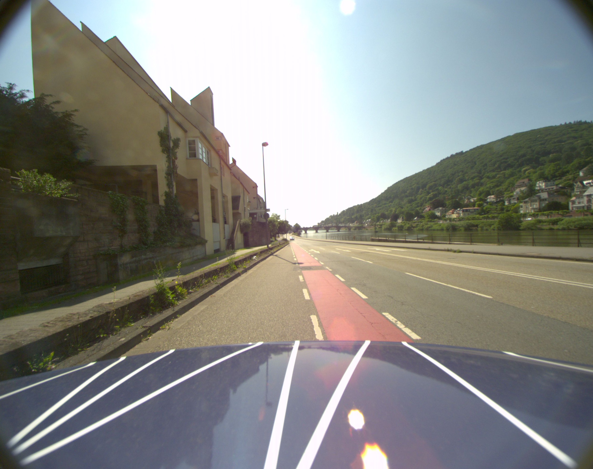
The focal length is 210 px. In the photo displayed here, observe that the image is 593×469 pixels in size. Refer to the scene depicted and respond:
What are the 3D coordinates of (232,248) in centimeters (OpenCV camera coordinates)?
(-683, 124, 2177)

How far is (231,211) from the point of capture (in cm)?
2444

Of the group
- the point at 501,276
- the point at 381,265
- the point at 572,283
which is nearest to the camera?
the point at 572,283

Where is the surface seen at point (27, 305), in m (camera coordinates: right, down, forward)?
(-6.39, 1.62, 4.92)

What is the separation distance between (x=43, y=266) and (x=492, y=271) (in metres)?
14.7

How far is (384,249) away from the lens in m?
20.7

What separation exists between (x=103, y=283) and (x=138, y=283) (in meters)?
0.90

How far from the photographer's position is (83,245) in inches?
256

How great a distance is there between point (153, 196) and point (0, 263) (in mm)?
12508

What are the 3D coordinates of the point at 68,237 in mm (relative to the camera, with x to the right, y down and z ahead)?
(-6201, 15, 5622)

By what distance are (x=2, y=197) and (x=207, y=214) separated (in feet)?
37.2

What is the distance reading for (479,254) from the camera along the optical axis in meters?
13.7

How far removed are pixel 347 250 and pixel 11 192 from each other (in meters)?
19.0

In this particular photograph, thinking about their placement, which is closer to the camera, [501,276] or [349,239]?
[501,276]

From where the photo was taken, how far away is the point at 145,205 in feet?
31.5

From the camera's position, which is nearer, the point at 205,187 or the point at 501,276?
the point at 501,276

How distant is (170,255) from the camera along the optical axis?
409 inches

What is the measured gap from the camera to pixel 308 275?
854 cm

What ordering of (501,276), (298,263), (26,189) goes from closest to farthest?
(26,189) → (501,276) → (298,263)

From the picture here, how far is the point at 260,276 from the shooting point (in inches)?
342

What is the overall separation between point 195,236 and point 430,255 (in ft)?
54.4

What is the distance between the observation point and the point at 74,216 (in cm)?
587

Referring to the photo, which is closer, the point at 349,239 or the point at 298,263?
the point at 298,263
